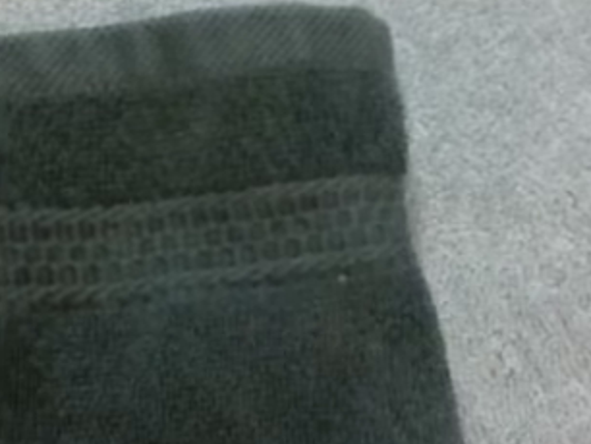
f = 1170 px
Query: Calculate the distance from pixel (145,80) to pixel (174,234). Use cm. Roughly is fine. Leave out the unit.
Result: 4
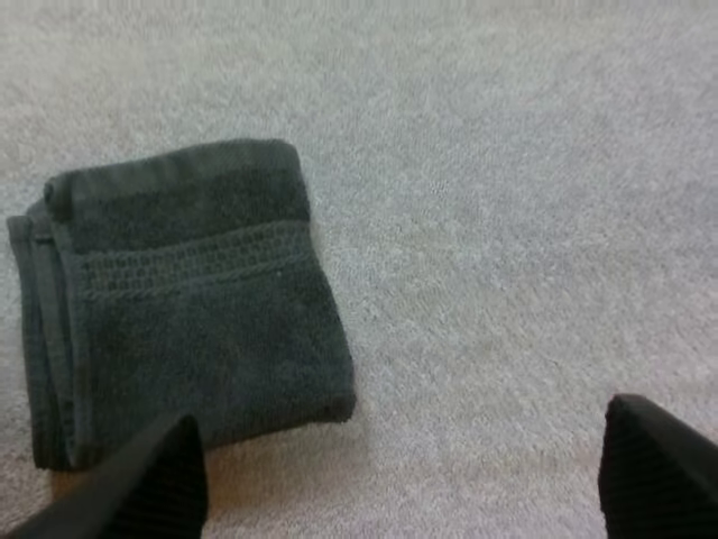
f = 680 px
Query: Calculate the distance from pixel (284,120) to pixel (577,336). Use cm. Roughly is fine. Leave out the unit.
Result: 21
